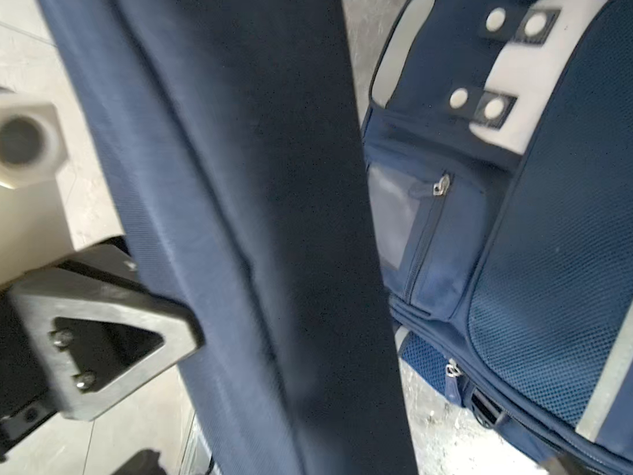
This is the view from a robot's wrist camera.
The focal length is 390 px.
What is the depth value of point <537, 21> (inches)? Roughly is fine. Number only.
10
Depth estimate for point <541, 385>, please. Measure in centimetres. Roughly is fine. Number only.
21
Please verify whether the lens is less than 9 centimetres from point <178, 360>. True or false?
false
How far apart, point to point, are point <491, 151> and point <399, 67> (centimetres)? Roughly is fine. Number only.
15
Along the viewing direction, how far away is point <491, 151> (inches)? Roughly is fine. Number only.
11
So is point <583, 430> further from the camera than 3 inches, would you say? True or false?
true
